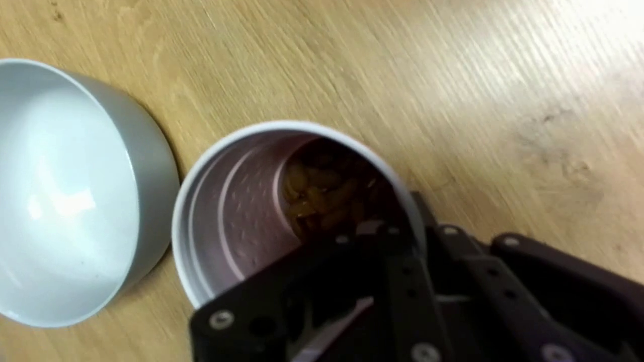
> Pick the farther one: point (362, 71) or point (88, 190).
point (88, 190)
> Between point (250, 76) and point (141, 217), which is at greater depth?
point (250, 76)
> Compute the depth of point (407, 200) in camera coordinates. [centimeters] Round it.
15 cm
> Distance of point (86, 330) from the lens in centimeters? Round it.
32 cm
